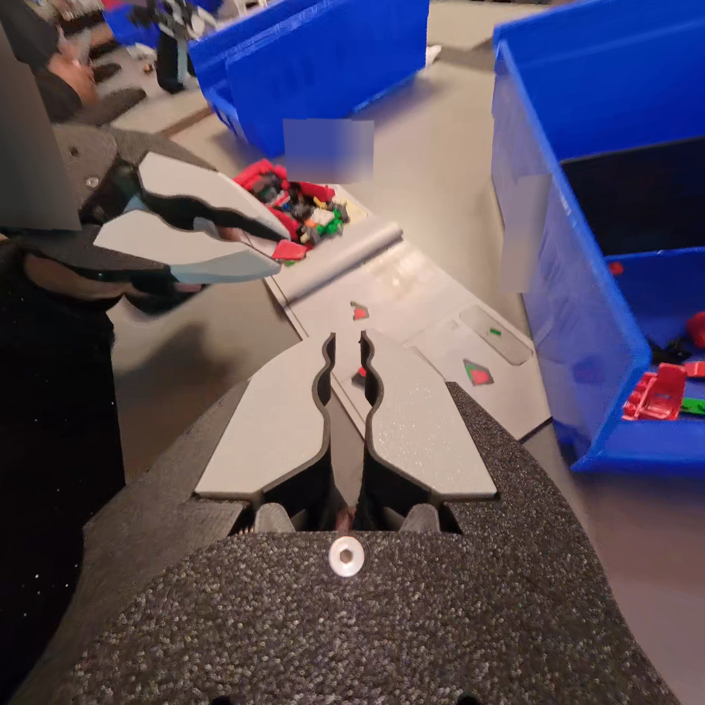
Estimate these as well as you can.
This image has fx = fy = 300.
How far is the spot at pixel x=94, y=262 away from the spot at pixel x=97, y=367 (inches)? 6.4 in
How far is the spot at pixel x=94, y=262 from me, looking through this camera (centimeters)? 15.0 cm
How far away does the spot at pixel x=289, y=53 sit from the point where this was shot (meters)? 0.335 m
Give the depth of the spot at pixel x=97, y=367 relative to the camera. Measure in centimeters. 26.6 cm
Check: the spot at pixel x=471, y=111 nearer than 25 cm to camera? no
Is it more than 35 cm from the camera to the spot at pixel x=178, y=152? no
